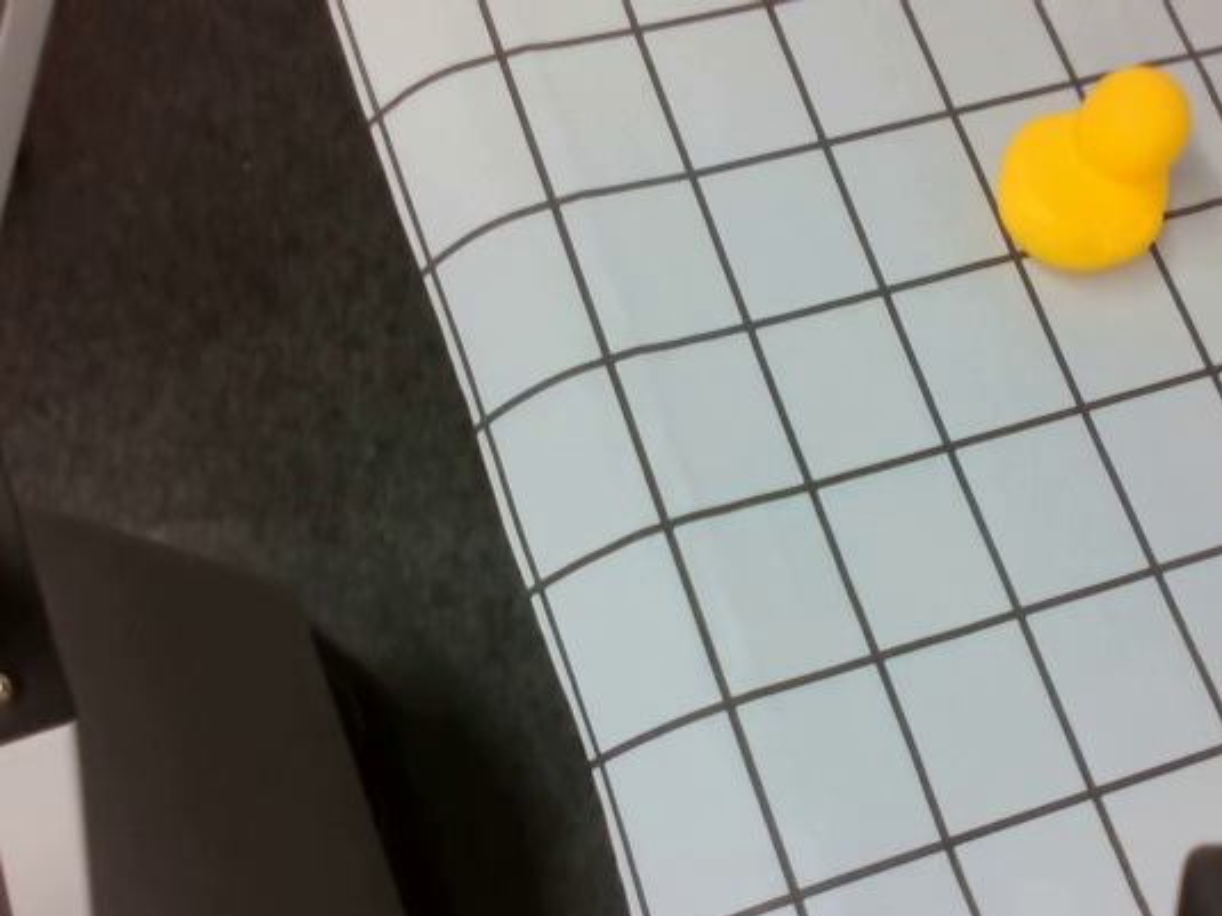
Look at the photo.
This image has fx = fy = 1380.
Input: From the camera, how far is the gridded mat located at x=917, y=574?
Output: I'd say 0.362 metres.
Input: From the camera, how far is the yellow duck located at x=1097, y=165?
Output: I'd say 0.375 metres.
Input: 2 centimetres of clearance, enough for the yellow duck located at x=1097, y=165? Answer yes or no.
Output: No
